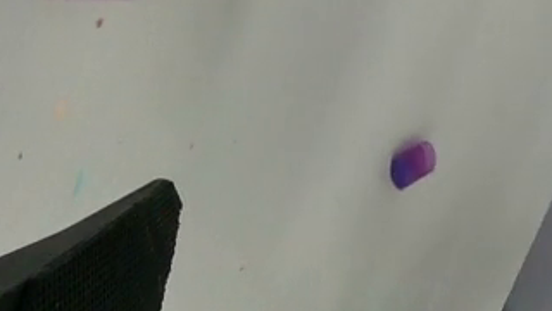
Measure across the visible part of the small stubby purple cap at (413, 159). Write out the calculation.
Real size ≈ 3.5 cm
Endpoints: (390, 175), (432, 147)
Size in pixels = sqrt((432 - 390)^2 + (175 - 147)^2) = 50 px
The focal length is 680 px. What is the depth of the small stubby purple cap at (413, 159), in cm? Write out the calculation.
Distance from the camera = focal length * real size / size in pixels = 680 * 3.5 / 50 = 47.6 cm
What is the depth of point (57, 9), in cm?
26.0
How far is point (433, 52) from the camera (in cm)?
45.7
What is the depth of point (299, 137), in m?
0.39
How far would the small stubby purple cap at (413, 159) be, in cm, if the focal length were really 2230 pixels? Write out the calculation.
Distance from the camera = focal length * real size / size in pixels = 2230 * 3.5 / 50 = 156.1 cm
